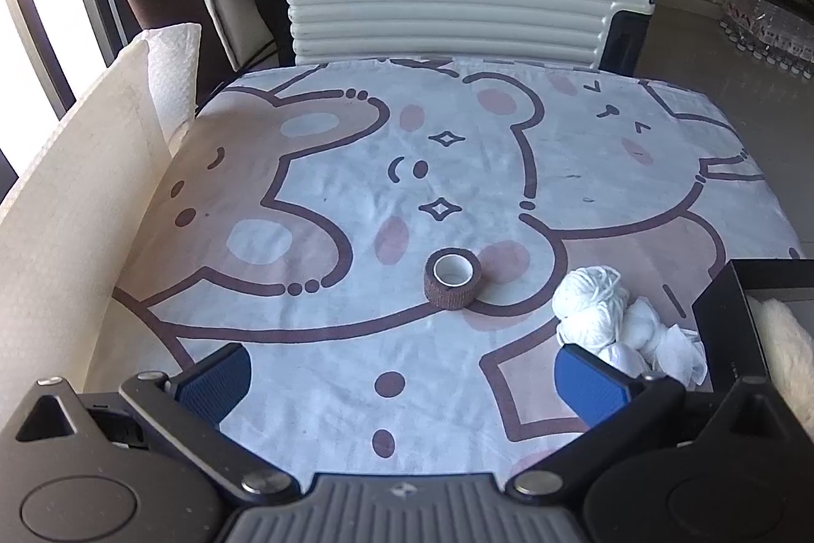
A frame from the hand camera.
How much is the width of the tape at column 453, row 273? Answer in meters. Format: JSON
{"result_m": 0.044}
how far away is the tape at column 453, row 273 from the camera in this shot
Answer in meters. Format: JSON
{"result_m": 0.362}
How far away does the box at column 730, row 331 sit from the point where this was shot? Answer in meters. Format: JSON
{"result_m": 0.285}
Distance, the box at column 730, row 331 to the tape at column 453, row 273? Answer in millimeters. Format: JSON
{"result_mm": 233}
